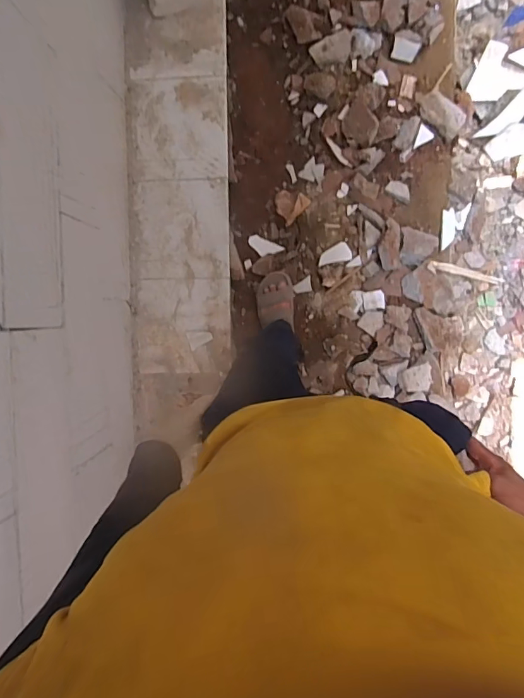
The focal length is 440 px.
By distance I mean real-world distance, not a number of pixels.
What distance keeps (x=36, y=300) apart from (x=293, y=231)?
0.79m

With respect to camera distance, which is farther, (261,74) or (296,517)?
(261,74)

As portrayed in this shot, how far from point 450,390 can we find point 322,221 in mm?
659

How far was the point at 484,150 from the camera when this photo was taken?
135.2cm

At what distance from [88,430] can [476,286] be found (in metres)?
1.21

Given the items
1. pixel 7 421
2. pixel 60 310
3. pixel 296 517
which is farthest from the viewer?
pixel 60 310

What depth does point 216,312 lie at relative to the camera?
4.460 ft

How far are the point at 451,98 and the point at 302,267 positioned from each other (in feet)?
2.12

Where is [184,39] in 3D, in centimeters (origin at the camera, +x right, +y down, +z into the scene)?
(-22.8, -90.4, 129.9)

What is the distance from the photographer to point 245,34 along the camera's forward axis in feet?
4.48

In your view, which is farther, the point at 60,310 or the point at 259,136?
the point at 259,136

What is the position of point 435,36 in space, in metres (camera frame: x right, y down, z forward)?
(0.498, -0.898, 1.277)

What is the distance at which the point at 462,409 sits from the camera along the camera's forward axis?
139.7 cm

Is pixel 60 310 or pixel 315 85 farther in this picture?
pixel 315 85

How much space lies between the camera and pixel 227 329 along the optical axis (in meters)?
1.37

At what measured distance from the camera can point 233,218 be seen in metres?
1.42

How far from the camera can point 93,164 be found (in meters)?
1.11

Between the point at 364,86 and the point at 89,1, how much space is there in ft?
2.47

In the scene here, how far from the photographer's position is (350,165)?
1311 mm

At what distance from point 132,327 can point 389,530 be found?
1213mm

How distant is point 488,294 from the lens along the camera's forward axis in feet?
4.57

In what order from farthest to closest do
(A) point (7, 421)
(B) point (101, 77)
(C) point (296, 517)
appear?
(B) point (101, 77) → (A) point (7, 421) → (C) point (296, 517)

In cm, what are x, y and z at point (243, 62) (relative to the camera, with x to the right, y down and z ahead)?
(-5.8, -89.0, 138.0)
